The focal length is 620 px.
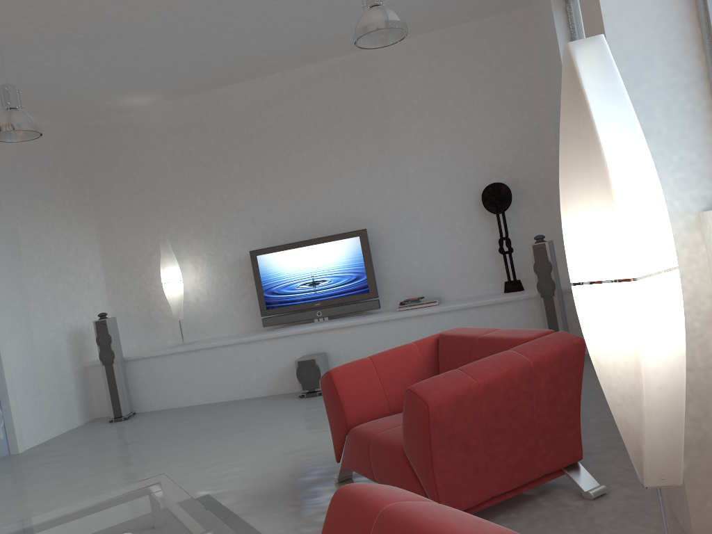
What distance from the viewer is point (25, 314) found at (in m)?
6.32

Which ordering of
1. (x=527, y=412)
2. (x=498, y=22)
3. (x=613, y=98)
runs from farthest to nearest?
1. (x=498, y=22)
2. (x=527, y=412)
3. (x=613, y=98)

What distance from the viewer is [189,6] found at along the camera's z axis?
4966 millimetres

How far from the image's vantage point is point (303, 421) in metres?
5.16

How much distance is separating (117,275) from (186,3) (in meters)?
3.84

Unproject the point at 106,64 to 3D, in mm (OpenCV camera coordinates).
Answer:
(-2363, -1921, 5844)

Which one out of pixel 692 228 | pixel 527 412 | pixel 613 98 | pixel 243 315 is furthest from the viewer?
pixel 243 315

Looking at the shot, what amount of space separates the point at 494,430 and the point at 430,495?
15.5 inches

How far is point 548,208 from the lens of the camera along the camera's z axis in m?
6.38

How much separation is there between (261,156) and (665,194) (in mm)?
5459

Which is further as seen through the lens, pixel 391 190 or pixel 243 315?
pixel 243 315

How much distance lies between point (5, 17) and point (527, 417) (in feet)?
15.1

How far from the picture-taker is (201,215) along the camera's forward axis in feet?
23.9

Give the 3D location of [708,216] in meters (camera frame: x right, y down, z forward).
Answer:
(1.19, -0.17, 2.08)

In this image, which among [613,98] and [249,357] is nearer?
[613,98]

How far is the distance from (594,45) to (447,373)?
1.45 metres

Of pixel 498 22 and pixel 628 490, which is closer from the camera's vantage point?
pixel 628 490

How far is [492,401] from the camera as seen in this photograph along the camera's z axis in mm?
2650

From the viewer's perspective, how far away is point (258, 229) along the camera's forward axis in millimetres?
7140

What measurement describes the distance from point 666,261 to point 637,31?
89 cm

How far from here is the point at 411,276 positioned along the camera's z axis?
6752 millimetres

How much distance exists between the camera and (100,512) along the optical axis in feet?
9.53

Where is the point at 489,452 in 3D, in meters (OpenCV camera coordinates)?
(0.58, 0.80, 2.67)
